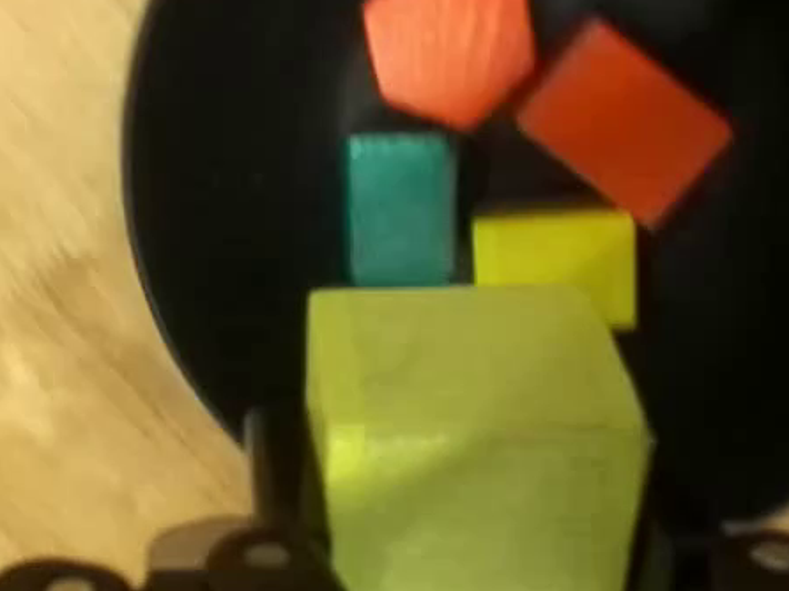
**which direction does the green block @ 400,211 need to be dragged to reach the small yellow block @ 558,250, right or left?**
Right

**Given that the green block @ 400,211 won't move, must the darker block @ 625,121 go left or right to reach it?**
Left

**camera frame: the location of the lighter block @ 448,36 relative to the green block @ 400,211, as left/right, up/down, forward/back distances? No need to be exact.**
9 millimeters right, then 37 millimeters up, then 11 millimeters back

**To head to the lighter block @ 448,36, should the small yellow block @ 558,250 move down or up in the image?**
Up

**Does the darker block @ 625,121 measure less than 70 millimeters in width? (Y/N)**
Y

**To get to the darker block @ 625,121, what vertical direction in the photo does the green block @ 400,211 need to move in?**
Up

